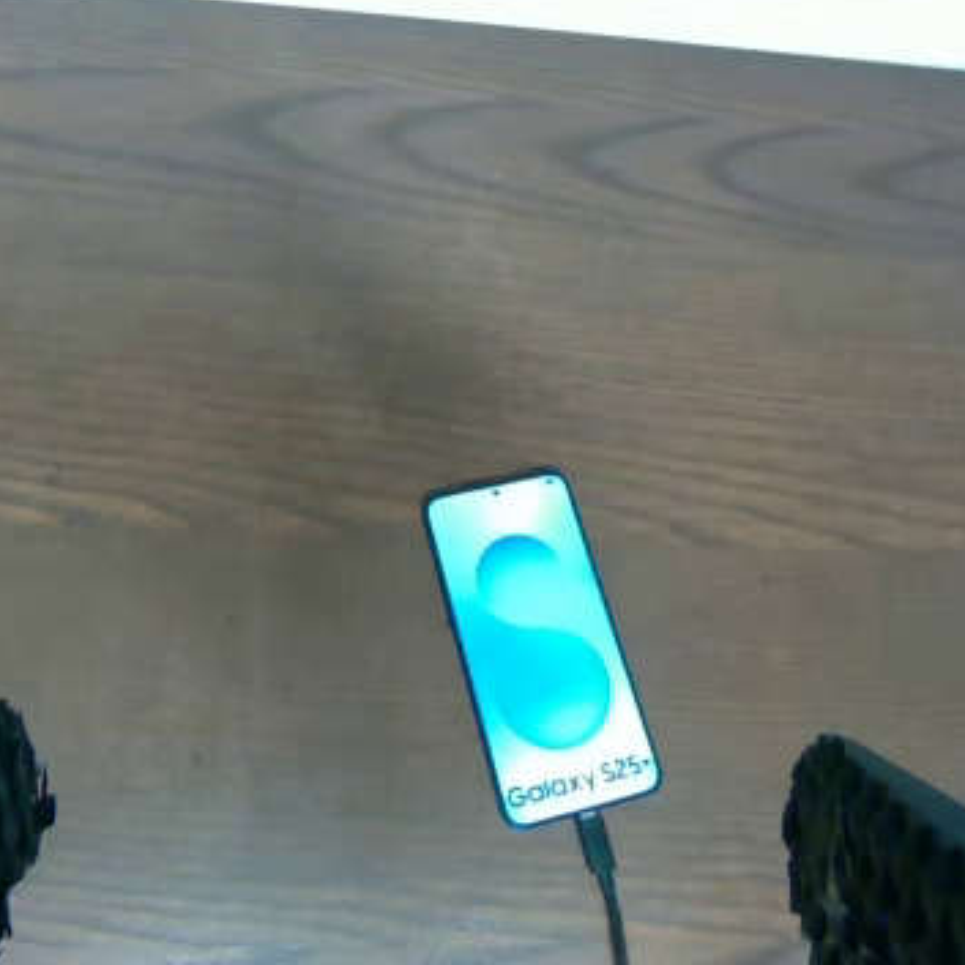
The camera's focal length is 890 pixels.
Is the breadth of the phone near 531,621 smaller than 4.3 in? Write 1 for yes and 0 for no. 1
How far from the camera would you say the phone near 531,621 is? roughly 42.2 cm
